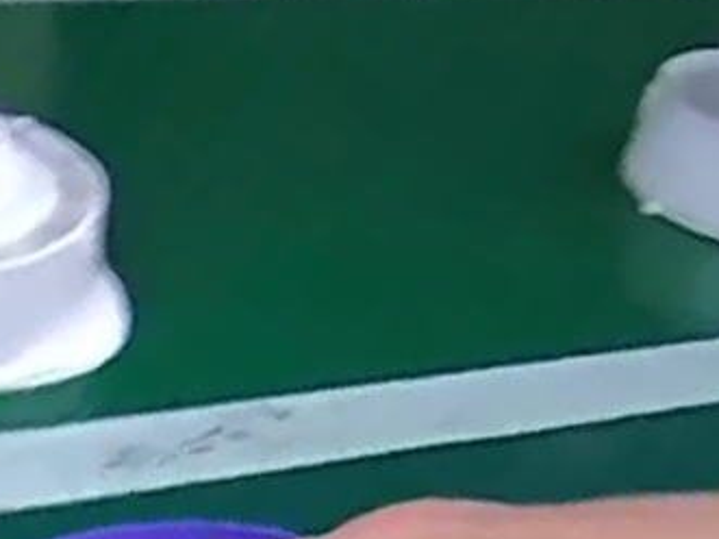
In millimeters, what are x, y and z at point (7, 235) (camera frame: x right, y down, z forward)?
(-130, -12, 581)

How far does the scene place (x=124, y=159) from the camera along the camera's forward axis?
102.0 centimetres

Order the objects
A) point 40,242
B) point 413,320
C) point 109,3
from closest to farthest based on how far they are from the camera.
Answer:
1. point 40,242
2. point 109,3
3. point 413,320

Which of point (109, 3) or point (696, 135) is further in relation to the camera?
point (109, 3)

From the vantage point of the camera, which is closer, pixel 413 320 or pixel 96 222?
pixel 96 222

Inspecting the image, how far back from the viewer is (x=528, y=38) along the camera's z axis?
39.55 inches

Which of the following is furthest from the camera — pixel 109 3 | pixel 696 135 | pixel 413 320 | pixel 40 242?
pixel 413 320

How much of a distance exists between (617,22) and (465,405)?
0.518 m

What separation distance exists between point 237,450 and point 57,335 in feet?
0.301

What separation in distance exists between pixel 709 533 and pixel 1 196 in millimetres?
356

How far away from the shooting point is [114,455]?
0.520 meters

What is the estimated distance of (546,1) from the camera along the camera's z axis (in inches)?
39.51

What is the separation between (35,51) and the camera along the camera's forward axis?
0.918 m

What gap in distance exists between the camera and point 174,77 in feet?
3.194

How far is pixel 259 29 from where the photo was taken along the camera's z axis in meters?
0.958

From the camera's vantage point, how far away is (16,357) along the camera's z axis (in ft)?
1.906

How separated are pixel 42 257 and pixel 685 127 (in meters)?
0.320

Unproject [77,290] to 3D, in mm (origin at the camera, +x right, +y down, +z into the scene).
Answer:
(-105, 8, 586)

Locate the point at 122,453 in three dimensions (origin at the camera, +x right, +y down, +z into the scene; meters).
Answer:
(-0.078, 0.060, 0.523)

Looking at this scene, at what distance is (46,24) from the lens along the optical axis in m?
0.908

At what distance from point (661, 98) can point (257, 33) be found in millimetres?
299

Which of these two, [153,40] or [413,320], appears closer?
[153,40]

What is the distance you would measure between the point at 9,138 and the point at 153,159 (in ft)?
1.344
